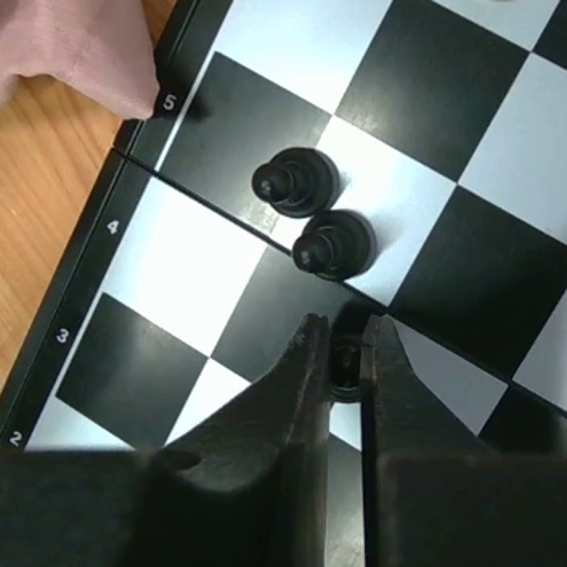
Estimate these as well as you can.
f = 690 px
open gripper how much for the black pawn at (297,177)? (in meters) Digits only. 0.015
depth of the black pawn at (297,177)
(in meters) Digits only. 0.147
